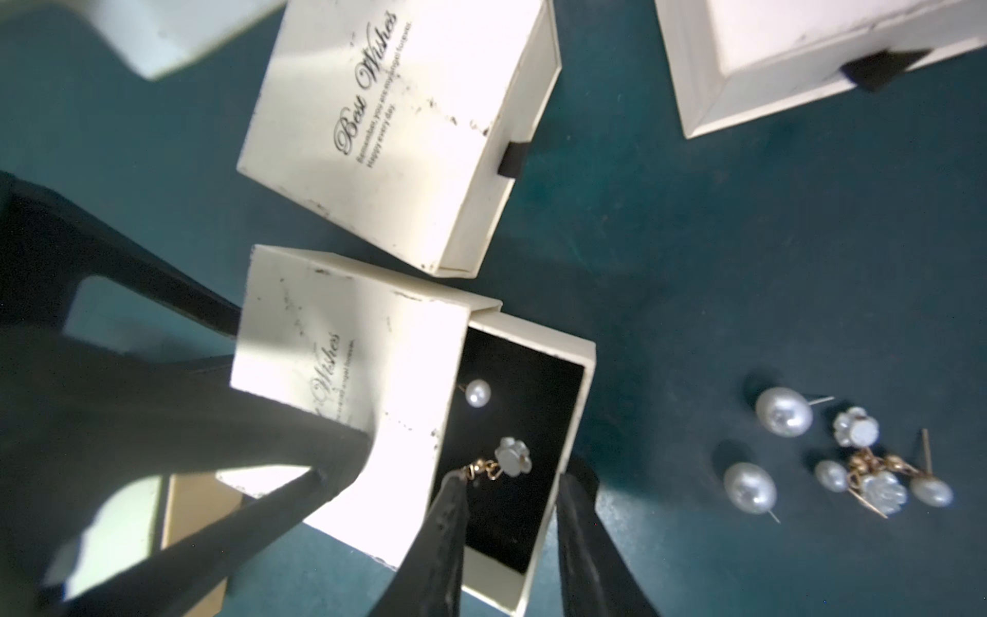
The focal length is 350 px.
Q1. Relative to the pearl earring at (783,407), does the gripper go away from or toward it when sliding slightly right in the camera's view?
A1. toward

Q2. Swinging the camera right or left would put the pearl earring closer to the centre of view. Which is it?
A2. right

